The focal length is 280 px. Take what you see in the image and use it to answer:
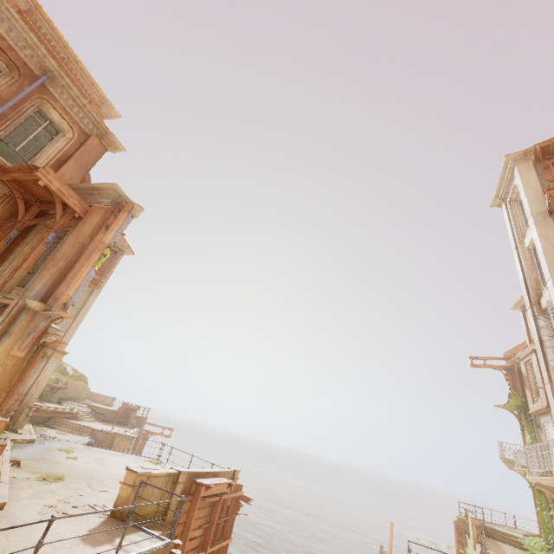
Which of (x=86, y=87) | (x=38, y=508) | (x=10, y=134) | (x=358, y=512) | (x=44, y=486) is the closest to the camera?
(x=38, y=508)

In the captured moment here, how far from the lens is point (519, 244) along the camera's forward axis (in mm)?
15984

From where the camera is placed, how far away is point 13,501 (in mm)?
7414

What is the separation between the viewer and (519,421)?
2234 cm

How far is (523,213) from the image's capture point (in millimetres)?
16578

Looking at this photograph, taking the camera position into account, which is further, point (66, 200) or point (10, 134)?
point (10, 134)

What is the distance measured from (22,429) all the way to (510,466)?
1321 inches

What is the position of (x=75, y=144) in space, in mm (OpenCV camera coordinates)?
(-8548, -5644, 11766)

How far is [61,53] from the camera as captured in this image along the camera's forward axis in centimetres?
1374

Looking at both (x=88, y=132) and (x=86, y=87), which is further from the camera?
(x=86, y=87)

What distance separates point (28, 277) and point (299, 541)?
46771 millimetres

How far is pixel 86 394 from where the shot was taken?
94.7ft

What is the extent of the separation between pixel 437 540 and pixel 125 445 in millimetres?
79014

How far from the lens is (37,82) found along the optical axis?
1023 cm

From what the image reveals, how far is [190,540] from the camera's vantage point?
11.0 meters

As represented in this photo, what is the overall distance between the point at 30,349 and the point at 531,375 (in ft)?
98.0

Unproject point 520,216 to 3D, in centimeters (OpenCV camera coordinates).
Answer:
(1461, -361, 1661)

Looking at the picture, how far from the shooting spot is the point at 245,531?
3572 centimetres

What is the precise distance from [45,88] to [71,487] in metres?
14.7

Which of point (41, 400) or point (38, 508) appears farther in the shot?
point (41, 400)

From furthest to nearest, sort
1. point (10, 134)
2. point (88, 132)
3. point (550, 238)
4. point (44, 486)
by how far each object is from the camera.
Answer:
1. point (550, 238)
2. point (88, 132)
3. point (10, 134)
4. point (44, 486)

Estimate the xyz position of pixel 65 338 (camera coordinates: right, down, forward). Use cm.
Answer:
(-1380, 398, 1806)

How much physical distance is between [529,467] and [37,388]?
25.4m
